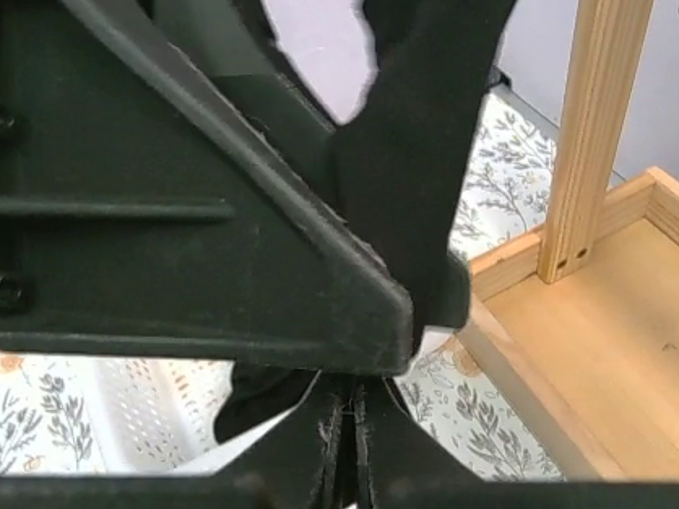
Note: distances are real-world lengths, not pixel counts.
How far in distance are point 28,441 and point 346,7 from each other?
508mm

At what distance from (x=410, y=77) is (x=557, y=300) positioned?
0.48m

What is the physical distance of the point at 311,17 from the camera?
2.118 ft

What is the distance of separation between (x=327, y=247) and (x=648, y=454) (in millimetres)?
456

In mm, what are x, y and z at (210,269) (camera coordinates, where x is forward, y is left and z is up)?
(103, 21, -2)

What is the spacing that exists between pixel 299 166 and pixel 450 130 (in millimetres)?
35

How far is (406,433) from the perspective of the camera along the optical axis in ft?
0.32

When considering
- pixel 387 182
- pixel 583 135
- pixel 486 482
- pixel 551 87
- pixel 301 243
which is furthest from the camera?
pixel 551 87

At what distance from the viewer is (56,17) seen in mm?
106

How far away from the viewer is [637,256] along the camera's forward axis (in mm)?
573

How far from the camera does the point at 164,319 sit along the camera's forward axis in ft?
0.35

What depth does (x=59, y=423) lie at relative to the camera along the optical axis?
55.8cm

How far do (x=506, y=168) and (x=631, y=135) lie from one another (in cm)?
12.6

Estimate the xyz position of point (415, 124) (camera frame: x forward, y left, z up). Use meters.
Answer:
(0.117, -0.014, 0.024)

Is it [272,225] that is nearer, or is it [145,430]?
[272,225]

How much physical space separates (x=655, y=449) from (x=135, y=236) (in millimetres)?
468

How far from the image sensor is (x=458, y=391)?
0.52 metres

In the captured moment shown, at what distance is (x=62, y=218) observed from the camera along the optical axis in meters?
0.11

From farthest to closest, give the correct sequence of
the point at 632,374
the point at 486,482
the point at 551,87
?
1. the point at 551,87
2. the point at 632,374
3. the point at 486,482

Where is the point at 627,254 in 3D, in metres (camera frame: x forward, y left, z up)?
(0.576, -0.264, 0.000)

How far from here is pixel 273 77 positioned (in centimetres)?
13.7

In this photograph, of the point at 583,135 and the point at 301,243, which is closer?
the point at 301,243

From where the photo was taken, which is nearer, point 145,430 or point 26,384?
point 145,430
